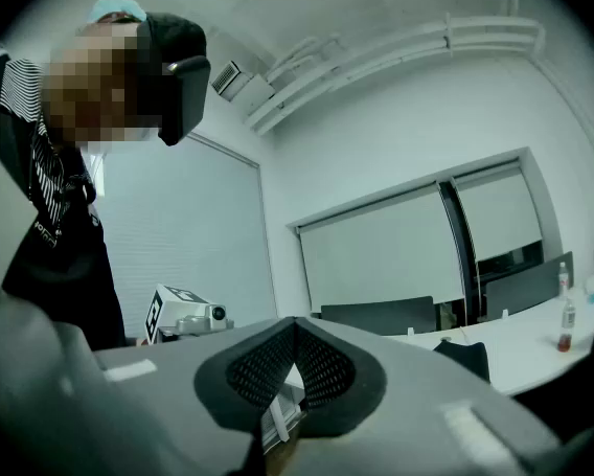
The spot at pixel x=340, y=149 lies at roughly 130cm from the camera.
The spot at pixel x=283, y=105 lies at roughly 133cm from the camera.
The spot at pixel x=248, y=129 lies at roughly 148cm from the camera.
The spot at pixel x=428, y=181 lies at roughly 95cm from the camera.
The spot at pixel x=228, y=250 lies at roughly 103cm from the camera.
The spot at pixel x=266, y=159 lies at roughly 159cm from the camera.
